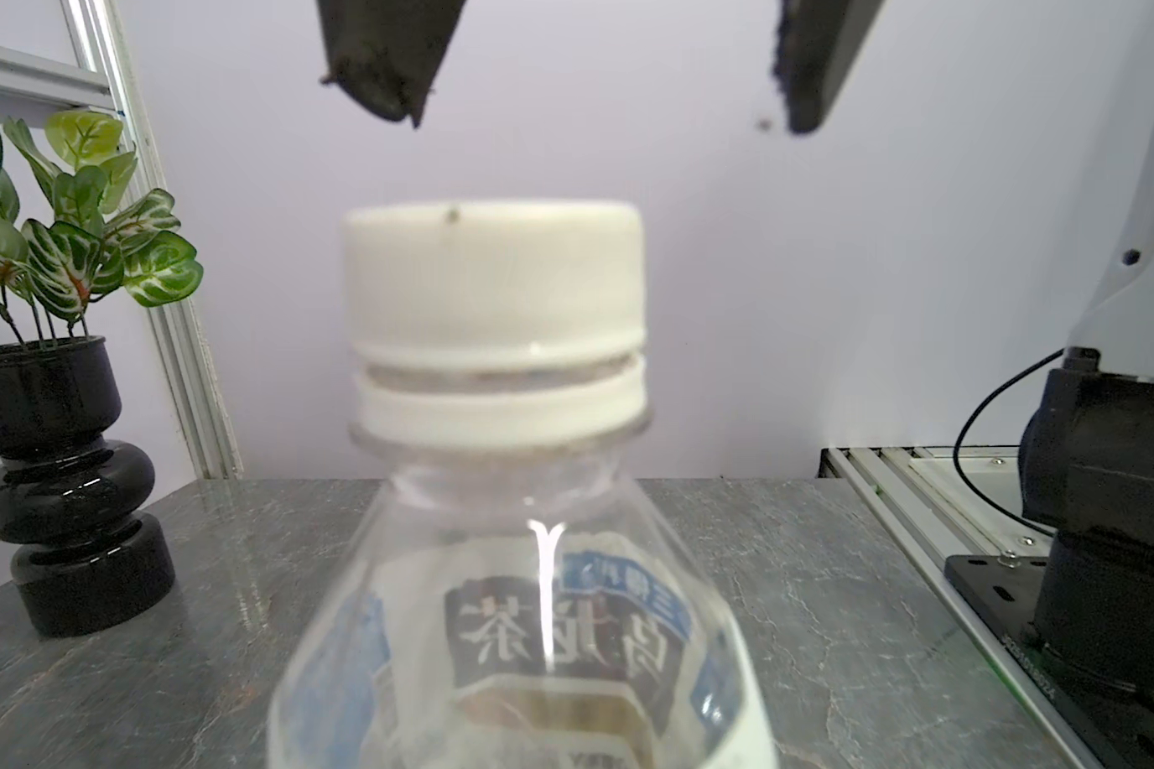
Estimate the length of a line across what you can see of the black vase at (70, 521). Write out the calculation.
Real size ≈ 18.0 cm
Endpoints: (19, 345), (102, 628)
Size in pixels = √((102 − 19)² + (628 − 345)²) = 295 px
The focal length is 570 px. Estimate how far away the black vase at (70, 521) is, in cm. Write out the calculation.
Depth = focal length × real size ÷ size in pixels = 570 × 18.0 ÷ 295 = 34.8 cm
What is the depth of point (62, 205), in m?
0.321
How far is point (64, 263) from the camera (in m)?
0.329
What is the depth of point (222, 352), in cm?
66.4
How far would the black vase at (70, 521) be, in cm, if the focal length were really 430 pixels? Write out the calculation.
Depth = focal length × real size ÷ size in pixels = 430 × 18.0 ÷ 295 = 26.2 cm
